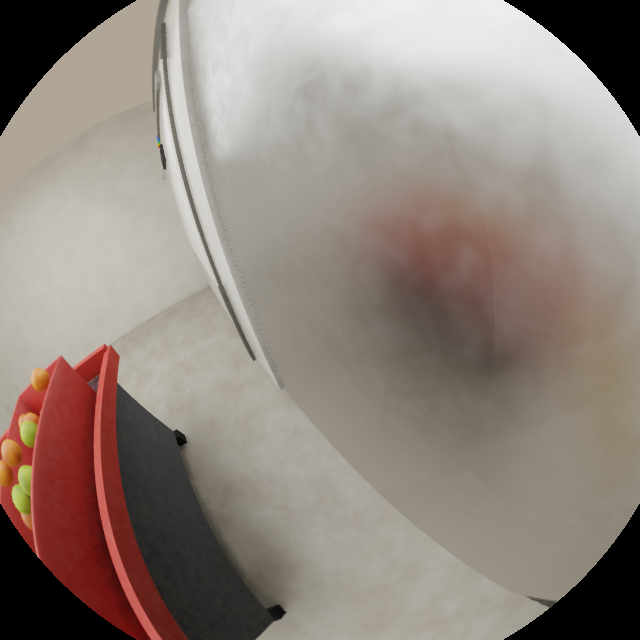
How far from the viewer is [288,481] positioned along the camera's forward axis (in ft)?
3.776

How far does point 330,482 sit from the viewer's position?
1125mm

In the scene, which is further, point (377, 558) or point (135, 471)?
point (377, 558)

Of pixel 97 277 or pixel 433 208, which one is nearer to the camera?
pixel 433 208

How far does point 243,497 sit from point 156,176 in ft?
12.278

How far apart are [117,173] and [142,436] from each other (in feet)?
10.639

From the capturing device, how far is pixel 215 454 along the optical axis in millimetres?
1307

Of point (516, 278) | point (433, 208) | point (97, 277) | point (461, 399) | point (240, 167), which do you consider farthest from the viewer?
point (97, 277)

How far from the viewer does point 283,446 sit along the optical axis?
4.429ft

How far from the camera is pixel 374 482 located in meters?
0.915

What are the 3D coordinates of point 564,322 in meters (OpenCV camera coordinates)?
(0.199, 0.002, 0.101)

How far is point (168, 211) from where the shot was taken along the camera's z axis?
241.3 centimetres

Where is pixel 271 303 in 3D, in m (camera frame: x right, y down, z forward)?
(-0.167, -0.057, 0.752)

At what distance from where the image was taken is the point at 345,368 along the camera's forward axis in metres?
0.505

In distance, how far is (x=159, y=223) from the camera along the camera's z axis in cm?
240.8

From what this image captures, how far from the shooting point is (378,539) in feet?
2.591

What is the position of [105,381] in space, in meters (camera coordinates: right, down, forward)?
(-1.034, 0.296, 0.684)

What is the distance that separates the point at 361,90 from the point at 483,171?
14.8cm

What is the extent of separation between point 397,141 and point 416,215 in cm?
7.7

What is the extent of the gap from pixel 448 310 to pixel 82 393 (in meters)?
1.390

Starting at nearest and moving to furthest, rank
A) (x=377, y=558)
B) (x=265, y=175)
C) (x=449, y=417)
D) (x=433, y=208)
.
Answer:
(x=433, y=208)
(x=449, y=417)
(x=265, y=175)
(x=377, y=558)

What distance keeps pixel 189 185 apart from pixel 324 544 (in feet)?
7.055

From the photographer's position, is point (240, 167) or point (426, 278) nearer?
point (426, 278)
